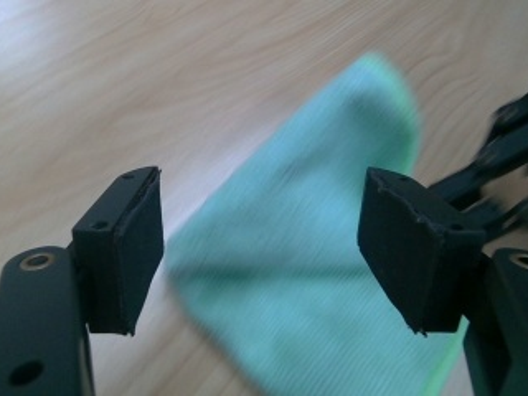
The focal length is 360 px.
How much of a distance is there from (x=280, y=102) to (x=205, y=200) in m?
0.084

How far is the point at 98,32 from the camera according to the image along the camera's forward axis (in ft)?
0.723

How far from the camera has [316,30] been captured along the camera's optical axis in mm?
268

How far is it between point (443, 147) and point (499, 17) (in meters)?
0.179

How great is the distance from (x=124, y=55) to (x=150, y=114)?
1.91 inches

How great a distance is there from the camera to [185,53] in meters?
0.229

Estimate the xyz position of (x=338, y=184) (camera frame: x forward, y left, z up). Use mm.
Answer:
(208, -42, 8)

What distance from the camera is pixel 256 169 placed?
0.200m

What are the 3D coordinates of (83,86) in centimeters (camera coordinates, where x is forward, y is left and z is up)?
(20.0, 10.5, 6.5)

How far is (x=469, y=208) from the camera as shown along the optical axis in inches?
7.23

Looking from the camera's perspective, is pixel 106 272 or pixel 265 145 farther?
pixel 265 145

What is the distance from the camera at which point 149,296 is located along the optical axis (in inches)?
6.31

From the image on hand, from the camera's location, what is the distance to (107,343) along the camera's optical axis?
0.147 m

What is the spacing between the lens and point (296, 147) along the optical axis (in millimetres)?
209

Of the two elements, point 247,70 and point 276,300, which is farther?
point 247,70

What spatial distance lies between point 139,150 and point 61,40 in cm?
9.3
